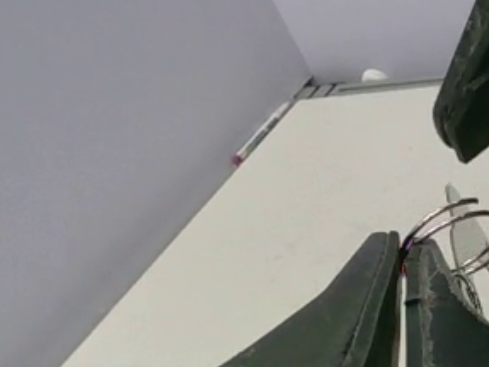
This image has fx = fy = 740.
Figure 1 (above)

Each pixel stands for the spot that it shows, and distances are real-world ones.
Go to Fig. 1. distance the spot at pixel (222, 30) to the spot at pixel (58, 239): 0.323 m.
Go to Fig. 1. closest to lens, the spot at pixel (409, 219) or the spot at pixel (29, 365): The spot at pixel (409, 219).
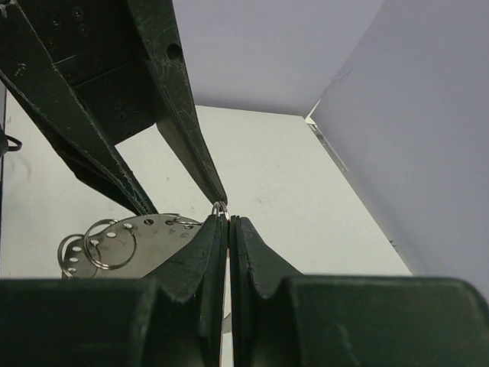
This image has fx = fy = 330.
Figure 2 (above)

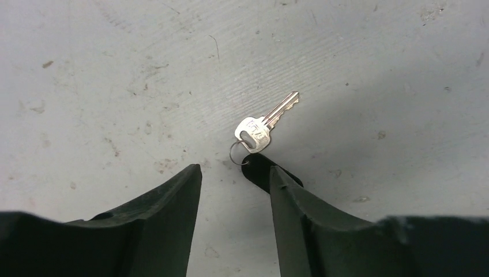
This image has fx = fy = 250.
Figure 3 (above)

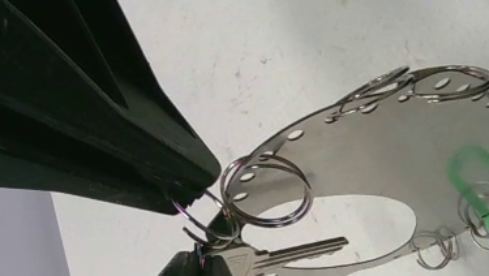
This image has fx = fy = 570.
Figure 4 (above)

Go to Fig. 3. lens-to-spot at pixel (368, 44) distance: 0.153 m.
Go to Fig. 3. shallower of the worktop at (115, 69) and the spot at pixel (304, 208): The spot at pixel (304, 208).
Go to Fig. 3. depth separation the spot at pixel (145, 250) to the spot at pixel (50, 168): 0.164 m.
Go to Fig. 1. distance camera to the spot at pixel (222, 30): 0.949 m.
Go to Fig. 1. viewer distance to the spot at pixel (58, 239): 0.810 m.
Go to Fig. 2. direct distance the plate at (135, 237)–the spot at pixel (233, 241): 0.055 m.
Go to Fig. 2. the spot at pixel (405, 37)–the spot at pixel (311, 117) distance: 0.324 m.
